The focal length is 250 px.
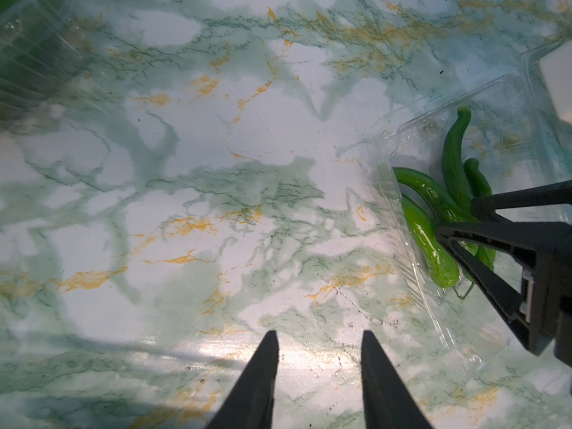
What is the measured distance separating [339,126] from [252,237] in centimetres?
10.7

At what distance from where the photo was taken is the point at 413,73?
202mm

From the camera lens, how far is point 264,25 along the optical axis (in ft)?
0.607

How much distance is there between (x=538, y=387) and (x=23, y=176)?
464 mm

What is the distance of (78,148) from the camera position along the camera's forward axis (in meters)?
0.176

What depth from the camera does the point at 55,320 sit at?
0.180 m

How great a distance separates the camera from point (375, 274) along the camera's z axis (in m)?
0.207

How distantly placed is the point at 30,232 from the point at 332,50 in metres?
0.236

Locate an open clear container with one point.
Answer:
[390, 193]

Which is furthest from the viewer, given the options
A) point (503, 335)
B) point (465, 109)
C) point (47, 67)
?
point (503, 335)

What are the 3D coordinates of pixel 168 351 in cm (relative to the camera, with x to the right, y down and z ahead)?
(-8.0, 8.9, 18.9)

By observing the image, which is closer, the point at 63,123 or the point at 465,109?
the point at 63,123

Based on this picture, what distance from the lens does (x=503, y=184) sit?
8.63 inches

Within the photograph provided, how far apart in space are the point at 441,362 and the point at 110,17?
0.359 metres

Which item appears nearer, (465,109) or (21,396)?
(21,396)

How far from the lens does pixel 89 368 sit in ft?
0.603

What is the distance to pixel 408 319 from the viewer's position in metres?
0.213

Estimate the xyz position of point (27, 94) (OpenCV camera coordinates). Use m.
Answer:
(-0.157, -0.069, 0.170)
